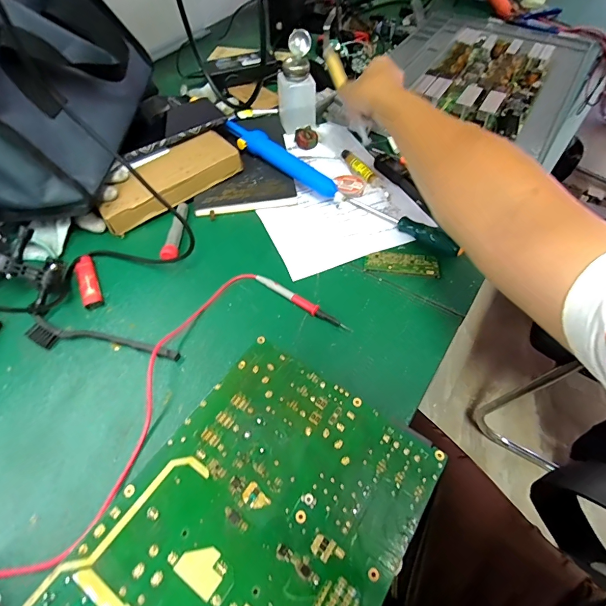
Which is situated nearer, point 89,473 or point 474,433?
point 89,473

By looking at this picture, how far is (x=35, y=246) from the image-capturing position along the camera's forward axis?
48.4 cm

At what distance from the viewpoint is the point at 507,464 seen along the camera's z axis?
104.7 cm

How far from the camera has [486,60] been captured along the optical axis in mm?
727

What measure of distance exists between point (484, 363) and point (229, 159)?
3.422 feet

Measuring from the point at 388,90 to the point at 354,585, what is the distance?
48.7cm

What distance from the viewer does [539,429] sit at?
43.73 inches

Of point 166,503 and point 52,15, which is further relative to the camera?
point 52,15

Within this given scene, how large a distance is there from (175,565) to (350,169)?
521 millimetres

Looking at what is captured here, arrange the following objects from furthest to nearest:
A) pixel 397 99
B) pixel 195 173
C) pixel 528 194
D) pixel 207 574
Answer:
pixel 195 173 > pixel 397 99 > pixel 528 194 > pixel 207 574

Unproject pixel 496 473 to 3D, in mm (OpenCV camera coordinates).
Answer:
(526, 464, 1042)

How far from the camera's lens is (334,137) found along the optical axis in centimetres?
61.9

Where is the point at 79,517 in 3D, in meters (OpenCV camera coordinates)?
(-0.186, 0.178, 0.319)

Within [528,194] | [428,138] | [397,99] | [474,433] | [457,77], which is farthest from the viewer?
[474,433]

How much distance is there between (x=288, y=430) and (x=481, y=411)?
92.2 centimetres

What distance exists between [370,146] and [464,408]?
2.779 ft

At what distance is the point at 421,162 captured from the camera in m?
0.40

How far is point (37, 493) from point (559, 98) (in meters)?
1.20

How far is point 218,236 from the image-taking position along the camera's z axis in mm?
514

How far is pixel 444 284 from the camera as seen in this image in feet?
1.51

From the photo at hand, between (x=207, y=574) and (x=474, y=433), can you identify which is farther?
(x=474, y=433)

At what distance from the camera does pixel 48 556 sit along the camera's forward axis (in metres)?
0.30

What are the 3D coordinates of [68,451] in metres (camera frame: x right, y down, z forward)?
(-0.214, 0.136, 0.350)
